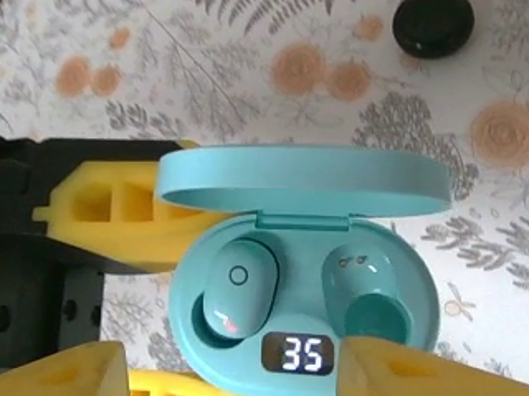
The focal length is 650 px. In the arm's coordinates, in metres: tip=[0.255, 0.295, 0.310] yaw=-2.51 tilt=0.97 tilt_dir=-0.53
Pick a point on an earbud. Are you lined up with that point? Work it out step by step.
Earbud: at (243, 273)
Going straight down, the gripper lands at: (517, 391)
Offset right in the image ≈ -0.018 m
Offset up in the image ≈ 0.022 m
Image right, in the arm's axes = (cos(yaw), sin(yaw)) = (cos(-2.51), sin(-2.51)) = (-0.807, -0.590)
Image up, in the arm's axes = (-sin(yaw), cos(yaw)) = (0.590, -0.807)
Move = offset right × image right + offset up × image up = -0.018 × (-0.807, -0.590) + 0.022 × (0.590, -0.807) = (0.028, -0.007) m
Goal = tip + move = (0.255, 0.295) + (0.028, -0.007) = (0.283, 0.288) m
Distance to move = √(0.028² + (-0.007)²) = 0.029 m
Lined up (within 0.02 m)? 0.029 ≥ 0.02, so no
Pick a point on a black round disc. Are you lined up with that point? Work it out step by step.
Black round disc: at (435, 15)
Going straight down, the gripper lands at: (517, 391)
Offset right in the image ≈ -0.005 m
Offset up in the image ≈ 0.214 m
Image right, in the arm's axes = (cos(yaw), sin(yaw)) = (cos(-2.51), sin(-2.51)) = (-0.807, -0.590)
Image up, in the arm's axes = (-sin(yaw), cos(yaw)) = (0.590, -0.807)
Move = offset right × image right + offset up × image up = -0.005 × (-0.807, -0.590) + 0.214 × (0.590, -0.807) = (0.130, -0.170) m
Goal = tip + move = (0.255, 0.295) + (0.130, -0.170) = (0.385, 0.125) m
Distance to move = √(0.130² + (-0.170)²) = 0.214 m
Lined up (within 0.02 m)? 0.214 ≥ 0.02, so no
